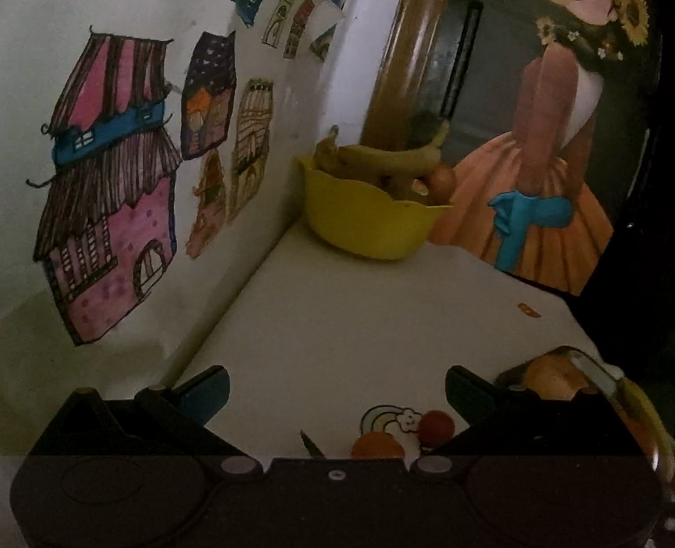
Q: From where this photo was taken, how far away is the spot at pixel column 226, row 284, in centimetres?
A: ~25.4 cm
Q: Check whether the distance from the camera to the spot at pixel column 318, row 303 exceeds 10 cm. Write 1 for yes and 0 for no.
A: 1
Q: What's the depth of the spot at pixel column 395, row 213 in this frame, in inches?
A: ~14.0 in
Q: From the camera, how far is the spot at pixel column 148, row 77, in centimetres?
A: ~9.2 cm
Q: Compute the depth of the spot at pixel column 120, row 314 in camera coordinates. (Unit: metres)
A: ~0.116 m
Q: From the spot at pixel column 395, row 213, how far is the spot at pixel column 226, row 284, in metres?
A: ~0.196 m
